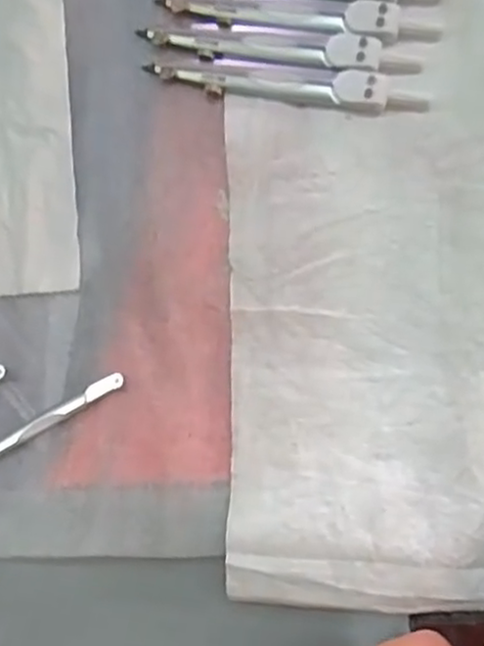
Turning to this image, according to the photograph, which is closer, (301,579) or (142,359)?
(301,579)

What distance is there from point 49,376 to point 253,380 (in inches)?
3.94

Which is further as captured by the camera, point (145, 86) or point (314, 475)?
point (145, 86)

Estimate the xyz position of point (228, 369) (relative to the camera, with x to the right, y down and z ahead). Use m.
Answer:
(-0.006, 0.021, 0.307)

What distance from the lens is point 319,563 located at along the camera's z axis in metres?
0.275

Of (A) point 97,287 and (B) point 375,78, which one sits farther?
(A) point 97,287

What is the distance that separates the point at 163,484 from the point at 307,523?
67mm

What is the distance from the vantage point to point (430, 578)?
269 mm

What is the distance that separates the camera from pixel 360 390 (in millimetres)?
290

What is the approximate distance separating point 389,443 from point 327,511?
0.039 m

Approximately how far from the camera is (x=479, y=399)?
0.885ft

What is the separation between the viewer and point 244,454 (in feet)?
0.974

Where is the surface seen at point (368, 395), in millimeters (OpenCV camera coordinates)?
(55, 32, 289)

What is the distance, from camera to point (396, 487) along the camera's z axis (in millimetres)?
275

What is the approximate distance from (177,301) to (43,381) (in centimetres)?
7.7

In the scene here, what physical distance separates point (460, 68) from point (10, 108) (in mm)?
209

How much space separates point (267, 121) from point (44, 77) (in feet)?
0.354

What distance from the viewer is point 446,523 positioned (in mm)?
270

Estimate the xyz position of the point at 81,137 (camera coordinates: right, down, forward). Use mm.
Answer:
(-75, -86, 324)

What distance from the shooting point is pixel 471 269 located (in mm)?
273

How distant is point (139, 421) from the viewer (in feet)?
1.013
